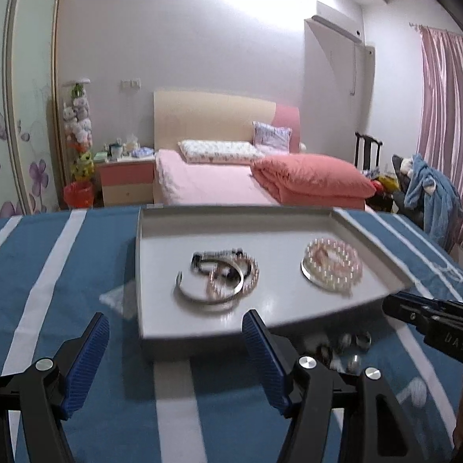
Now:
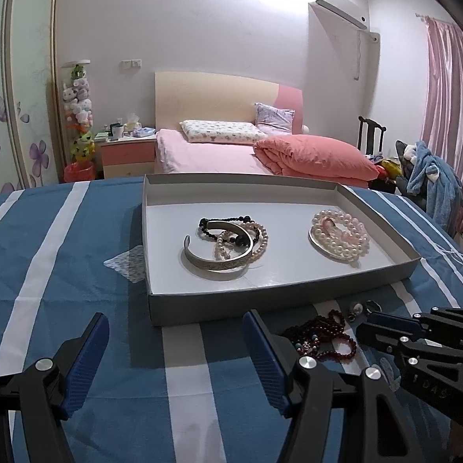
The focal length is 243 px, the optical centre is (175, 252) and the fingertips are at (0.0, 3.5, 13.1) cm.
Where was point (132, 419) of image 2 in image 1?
[125, 447]
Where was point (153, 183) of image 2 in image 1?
[147, 216]
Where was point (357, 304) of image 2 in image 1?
[346, 335]
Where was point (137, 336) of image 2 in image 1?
[130, 371]
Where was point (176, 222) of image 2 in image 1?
[170, 255]
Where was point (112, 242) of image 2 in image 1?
[108, 276]
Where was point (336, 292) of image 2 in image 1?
[326, 324]
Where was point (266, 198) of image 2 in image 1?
[260, 227]
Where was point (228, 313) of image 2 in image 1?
[218, 348]
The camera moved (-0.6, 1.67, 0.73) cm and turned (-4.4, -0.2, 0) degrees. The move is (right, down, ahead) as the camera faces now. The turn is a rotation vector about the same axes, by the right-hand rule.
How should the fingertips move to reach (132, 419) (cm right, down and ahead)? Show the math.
Same point in image 1: (125, 447)
Lens distortion: too large to triangulate
Depth ≈ 11.4 cm
Right of the camera ≈ -2.5 cm
Down from the camera ≈ 9.6 cm
From the fingertips = (right, down, depth) − fingertips = (-2.5, 9.6, 11.4) − (0.0, 3.5, 13.1) = (-2.5, 6.1, -1.7) cm
Between the fingers? no
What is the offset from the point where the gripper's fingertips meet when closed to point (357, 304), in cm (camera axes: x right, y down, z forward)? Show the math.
Same point in image 1: (346, 335)
Lens distortion: too large to triangulate
Depth ≈ 16.6 cm
Right of the camera ≈ 16.0 cm
Down from the camera ≈ 4.5 cm
From the fingertips = (right, down, depth) − fingertips = (16.0, 4.5, 16.6) − (0.0, 3.5, 13.1) = (16.0, 1.0, 3.5) cm
Between the fingers? no
